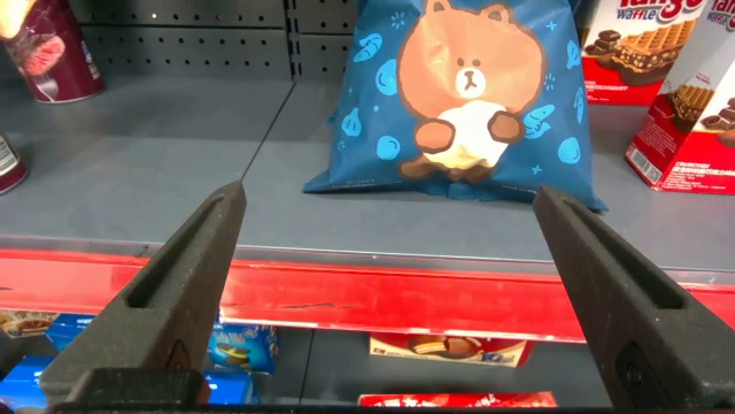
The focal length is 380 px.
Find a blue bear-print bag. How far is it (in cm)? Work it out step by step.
Pixel: (461, 125)
Opposite edges: (343, 90), (586, 105)
Apparent size = √((586 − 343)² + (105 − 90)²) = 243 px
Real size ≈ 16.2 cm
Distance = focal length × real size / apparent size = 380 × 16.2 / 243 = 25.3 cm
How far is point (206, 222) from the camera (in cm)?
10.2
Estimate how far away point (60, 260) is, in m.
0.235
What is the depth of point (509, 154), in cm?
23.9
